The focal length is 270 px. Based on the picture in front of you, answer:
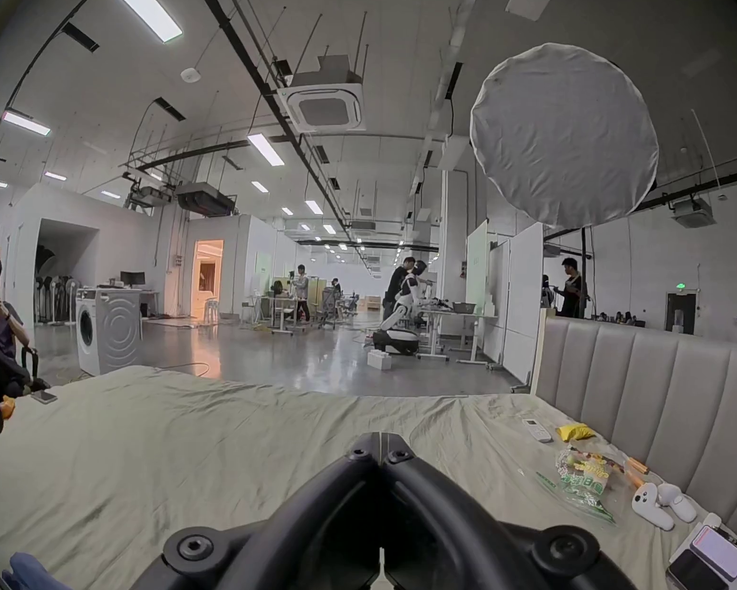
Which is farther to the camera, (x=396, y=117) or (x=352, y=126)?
(x=396, y=117)

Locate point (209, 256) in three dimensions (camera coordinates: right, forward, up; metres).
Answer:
(-4.633, 7.028, 1.204)

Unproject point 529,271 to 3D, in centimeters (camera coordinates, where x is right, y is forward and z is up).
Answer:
(175.8, 262.5, 29.5)

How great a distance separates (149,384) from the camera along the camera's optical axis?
81.5cm

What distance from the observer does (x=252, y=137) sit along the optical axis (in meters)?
3.809

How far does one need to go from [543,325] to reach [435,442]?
72.3 centimetres

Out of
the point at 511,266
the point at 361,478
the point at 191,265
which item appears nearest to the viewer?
the point at 361,478

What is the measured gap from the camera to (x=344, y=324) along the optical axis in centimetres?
700.0

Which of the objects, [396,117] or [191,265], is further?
[191,265]

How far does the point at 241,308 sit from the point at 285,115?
15.870 feet

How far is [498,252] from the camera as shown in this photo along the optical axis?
3762mm

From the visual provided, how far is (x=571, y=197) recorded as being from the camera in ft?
3.009

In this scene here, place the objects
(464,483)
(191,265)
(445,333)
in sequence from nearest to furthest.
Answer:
(464,483)
(445,333)
(191,265)

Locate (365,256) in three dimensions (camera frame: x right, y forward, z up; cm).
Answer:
(-8.4, 758.3, 110.3)

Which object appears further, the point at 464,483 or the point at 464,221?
the point at 464,221

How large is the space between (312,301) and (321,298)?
0.930 ft

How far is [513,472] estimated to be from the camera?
1.532 feet

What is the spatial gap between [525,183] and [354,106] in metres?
2.831

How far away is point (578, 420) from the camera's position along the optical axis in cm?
65.8

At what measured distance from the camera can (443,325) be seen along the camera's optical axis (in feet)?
18.349

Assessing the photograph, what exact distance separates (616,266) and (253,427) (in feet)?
28.918

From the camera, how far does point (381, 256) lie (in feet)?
25.104

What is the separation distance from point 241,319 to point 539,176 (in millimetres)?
7015
